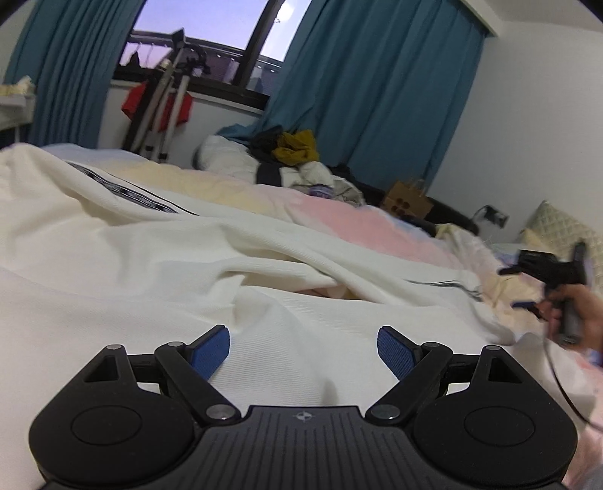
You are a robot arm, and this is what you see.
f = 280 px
Prompt: Is the white ribbed garment seen at (158, 264) further away from the camera than the brown paper bag seen at (407, 198)?
Response: no

Prompt: In this photo, does the tripod seen at (165, 109) lie less than 2 meters from the point the shot was taken from?
Response: yes

Prompt: From this vantage point, how far off is point (228, 35)?
Response: approx. 1.34 meters

Prompt: Estimate depth: point (123, 335).
Response: approx. 0.16 meters

Prompt: How much distance separates the camera from point (485, 121)?
Response: approx. 1.63 meters

Prompt: What's the range from the camera to point (200, 92)?
Response: approx. 1.38 meters

